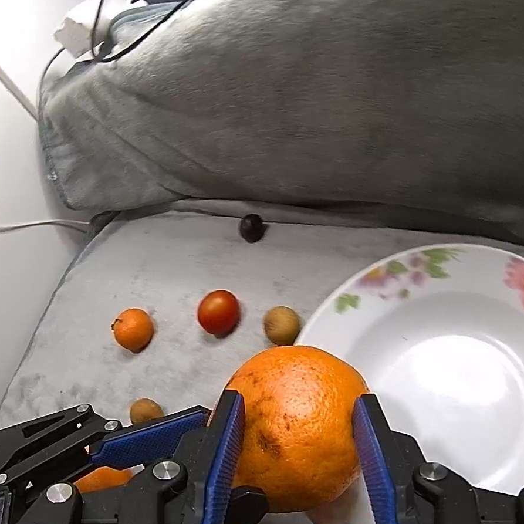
In the camera image, which way should you not move to go from the small orange at (x=134, y=328) toward the large orange at (x=297, y=391), right or left?
left
Looking through the back of a transparency of this image, is the red tomato at (x=219, y=312) on the right or left of the small orange at (x=134, y=328)?
left
First claim: the large orange at (x=297, y=391) is not nearer the camera than the small orange at (x=134, y=328). Second claim: the small orange at (x=134, y=328) is not nearer the camera than the large orange at (x=297, y=391). Which is mistaken, the first claim or the second claim?
the first claim
